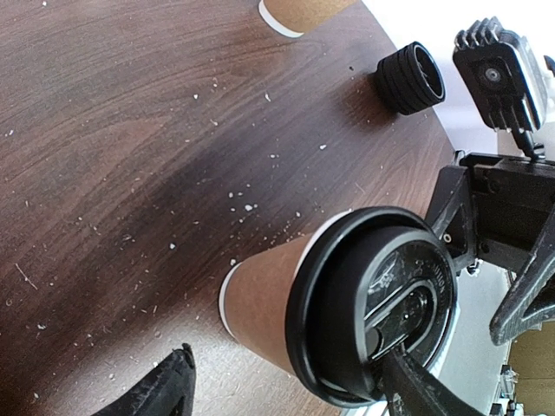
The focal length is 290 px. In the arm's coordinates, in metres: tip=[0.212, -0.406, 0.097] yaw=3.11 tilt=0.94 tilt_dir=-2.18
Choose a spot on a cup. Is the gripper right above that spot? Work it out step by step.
Cup: pixel (291, 17)
Where the gripper would land: (288, 365)
Error right in the image ≈ 0.043 m
Error up in the image ≈ 0.285 m
Image right, in the arm's axes = (cos(yaw), sin(yaw)) = (cos(3.11), sin(3.11)) = (-1.000, 0.032)
Image up, in the arm's axes = (-sin(yaw), cos(yaw)) = (-0.032, -1.000)
Move = error right × image right + error up × image up = 0.043 × (-1.000, 0.032) + 0.285 × (-0.032, -1.000) = (-0.052, -0.284) m
New position = tip + move = (0.212, -0.406) + (-0.052, -0.284) = (0.160, -0.690) m
Distance to move = √((-0.052)² + (-0.284)²) = 0.289 m
Lined up (within 0.02 m)? 0.289 ≥ 0.02, so no
